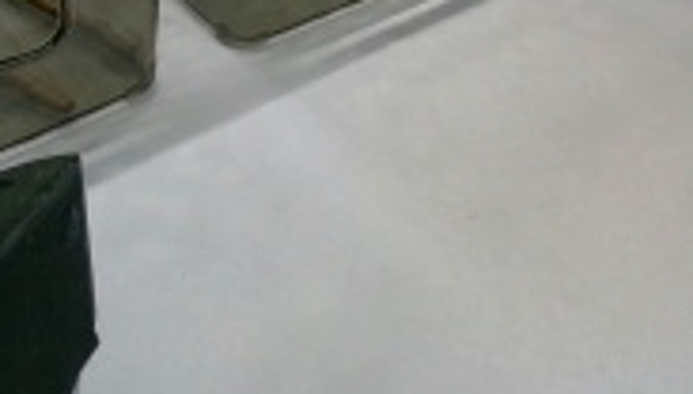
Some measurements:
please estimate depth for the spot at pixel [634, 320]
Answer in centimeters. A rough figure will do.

Along the camera's viewing axis, the spot at pixel [634, 320] is 23 cm out.

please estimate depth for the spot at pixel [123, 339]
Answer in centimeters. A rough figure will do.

Along the camera's viewing axis, the spot at pixel [123, 339] is 20 cm out.

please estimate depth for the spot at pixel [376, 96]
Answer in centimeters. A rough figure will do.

Along the camera's viewing axis, the spot at pixel [376, 96] is 27 cm out.

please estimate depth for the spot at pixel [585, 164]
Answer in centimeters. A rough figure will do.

Along the camera's viewing axis, the spot at pixel [585, 164] is 27 cm out.

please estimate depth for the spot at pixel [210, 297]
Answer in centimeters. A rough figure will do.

Along the camera's viewing axis, the spot at pixel [210, 297] is 21 cm out.

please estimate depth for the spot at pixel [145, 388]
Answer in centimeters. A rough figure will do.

Along the camera's viewing axis, the spot at pixel [145, 388] is 19 cm out.

